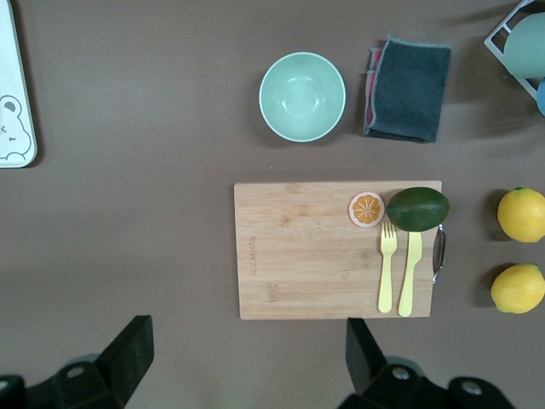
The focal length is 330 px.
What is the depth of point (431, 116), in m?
0.492
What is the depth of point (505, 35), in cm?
47.7
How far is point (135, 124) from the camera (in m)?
0.521
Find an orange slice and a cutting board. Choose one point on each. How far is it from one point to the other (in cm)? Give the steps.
Orange slice: at (366, 208), depth: about 52.3 cm
Cutting board: at (309, 264), depth: about 55.0 cm
Difference across the image: about 12.9 cm
Depth difference = 55.0 - 52.3 = 2.7 cm
Distance = sqrt(difference across the image^2 + depth difference^2) = sqrt(12.9^2 + 2.7^2) = 13.2 cm
